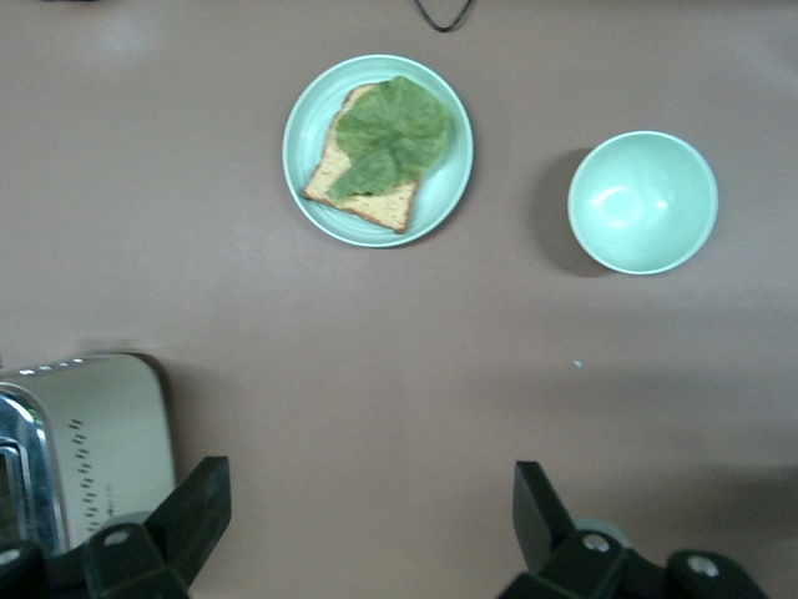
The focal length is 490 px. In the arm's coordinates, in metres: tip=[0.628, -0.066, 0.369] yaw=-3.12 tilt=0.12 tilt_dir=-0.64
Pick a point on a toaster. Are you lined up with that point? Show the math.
Toaster: pixel (87, 462)
Going straight down, the gripper lands at: (427, 356)
Error right in the image ≈ -0.298 m
Error up in the image ≈ -0.076 m
Image right, in the arm's axes = (cos(yaw), sin(yaw)) = (cos(-3.12), sin(-3.12)) = (-1.000, -0.022)
Image up, in the arm's axes = (-sin(yaw), cos(yaw)) = (0.022, -1.000)
Move = error right × image right + error up × image up = -0.298 × (-1.000, -0.022) + (-0.076) × (0.022, -1.000) = (0.296, 0.083) m
Goal = tip + move = (0.628, -0.066) + (0.296, 0.083) = (0.924, 0.017) m
Length of the move = √(0.296² + 0.083²) = 0.307 m
Lined up (within 0.02 m)? 0.307 ≥ 0.02, so no
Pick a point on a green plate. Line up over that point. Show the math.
Green plate: pixel (444, 181)
Going straight down, the gripper lands at: (427, 356)
Error right in the image ≈ 0.023 m
Error up in the image ≈ 0.188 m
Image right, in the arm's axes = (cos(yaw), sin(yaw)) = (cos(-3.12), sin(-3.12)) = (-1.000, -0.022)
Image up, in the arm's axes = (-sin(yaw), cos(yaw)) = (0.022, -1.000)
Move = error right × image right + error up × image up = 0.023 × (-1.000, -0.022) + 0.188 × (0.022, -1.000) = (-0.019, -0.189) m
Goal = tip + move = (0.628, -0.066) + (-0.019, -0.189) = (0.609, -0.255) m
Length of the move = √((-0.019)² + (-0.189)²) = 0.190 m
Lined up already (within 0.02 m)? 0.190 ≥ 0.02, so no
